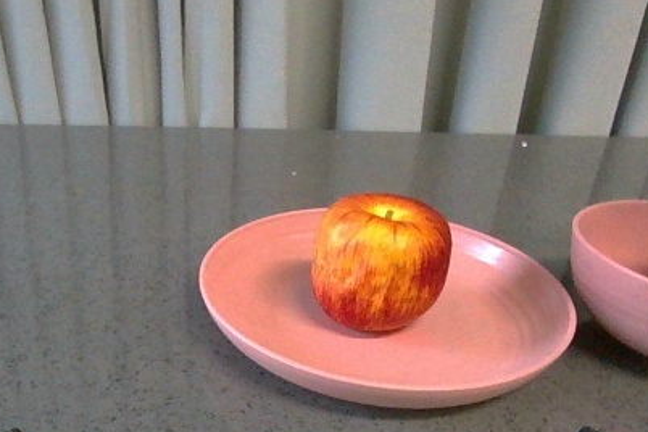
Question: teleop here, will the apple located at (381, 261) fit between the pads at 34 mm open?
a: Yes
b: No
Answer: b

